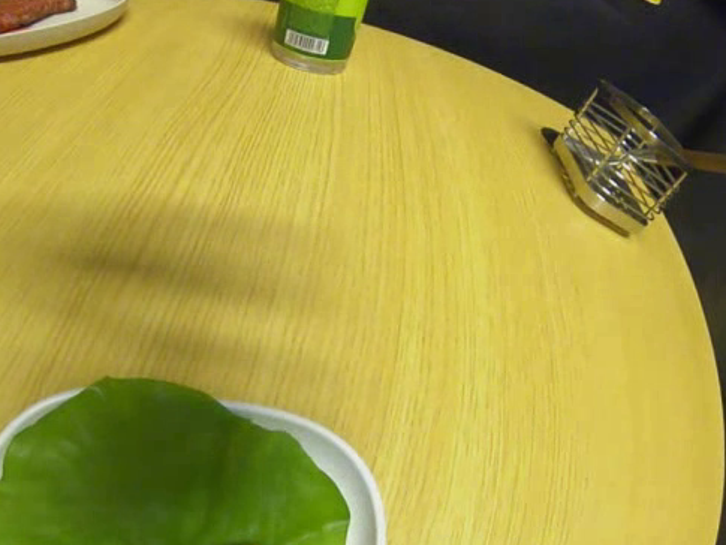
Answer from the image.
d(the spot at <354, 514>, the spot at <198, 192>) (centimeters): 19.0
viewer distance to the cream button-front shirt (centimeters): Not in view
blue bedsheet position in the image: Not in the image
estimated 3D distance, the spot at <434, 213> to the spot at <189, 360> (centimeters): 18.3
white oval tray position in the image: <367, 514>
